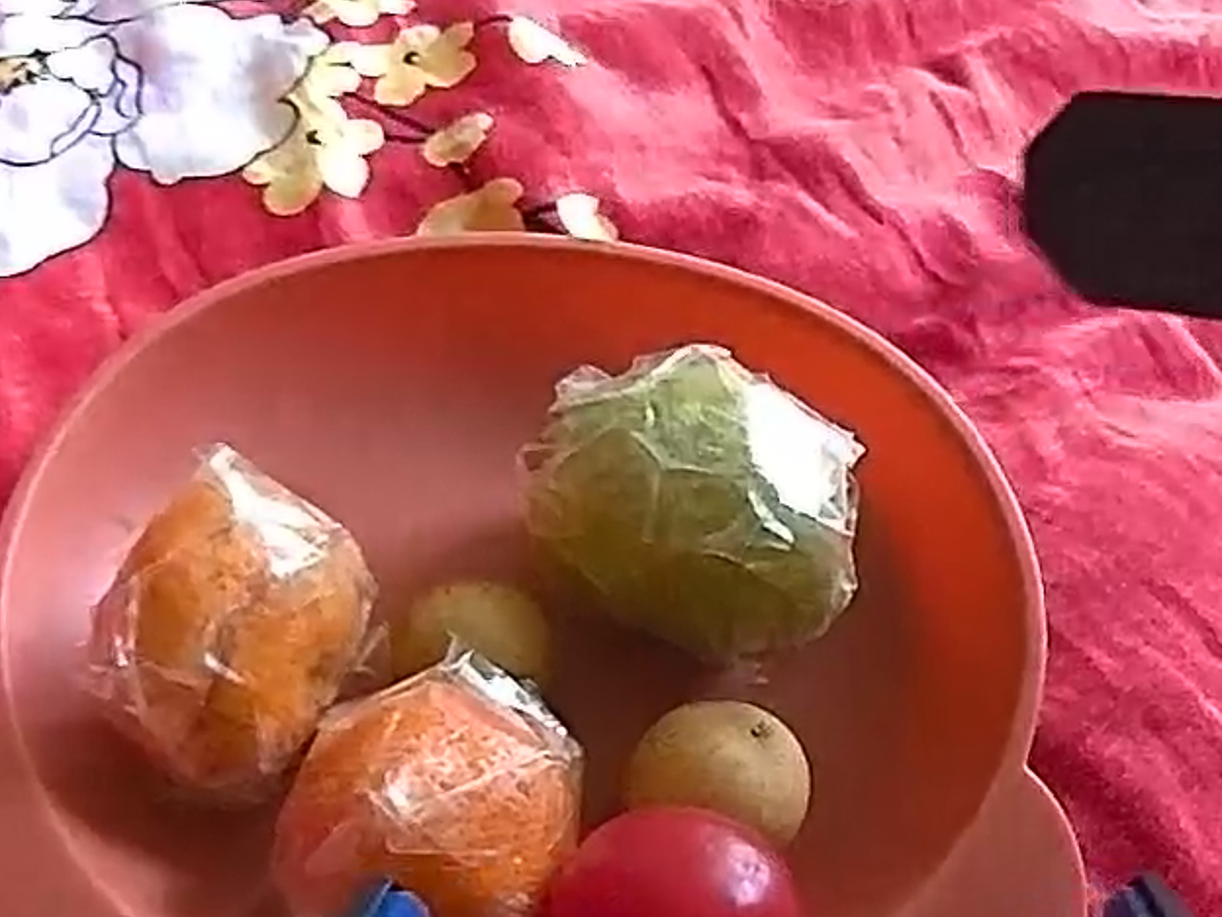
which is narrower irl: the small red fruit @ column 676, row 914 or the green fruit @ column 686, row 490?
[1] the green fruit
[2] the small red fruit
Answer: [2] the small red fruit
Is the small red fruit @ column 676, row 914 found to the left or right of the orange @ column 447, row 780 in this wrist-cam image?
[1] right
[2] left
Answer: [1] right
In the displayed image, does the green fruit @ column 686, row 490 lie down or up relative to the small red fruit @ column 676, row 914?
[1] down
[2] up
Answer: [2] up
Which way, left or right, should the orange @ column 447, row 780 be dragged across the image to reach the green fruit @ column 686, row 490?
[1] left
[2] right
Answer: [2] right
